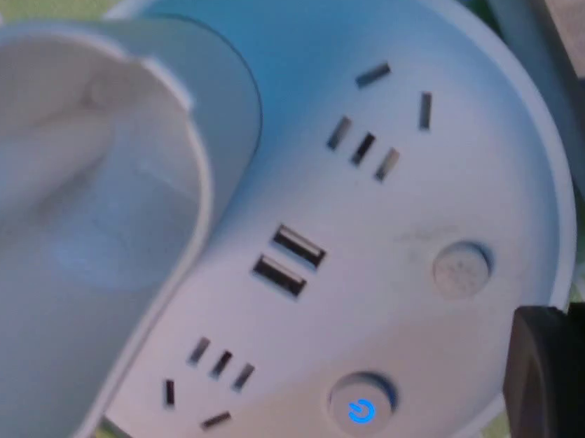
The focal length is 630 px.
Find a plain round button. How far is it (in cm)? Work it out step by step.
Location: (462, 269)
Opposite edges: (436, 284), (484, 258)
Size in pixels = sqrt((484 - 436)^2 + (284 - 258)^2) = 55 px
Actual size: about 1.2 cm
Depth = focal length * actual size / size in pixels = 630 * 1.2 / 55 = 13.7 cm
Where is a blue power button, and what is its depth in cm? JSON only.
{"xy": [361, 409], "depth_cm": 15.5}
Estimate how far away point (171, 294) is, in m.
0.089
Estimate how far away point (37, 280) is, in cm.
13.9
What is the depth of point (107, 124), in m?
0.138
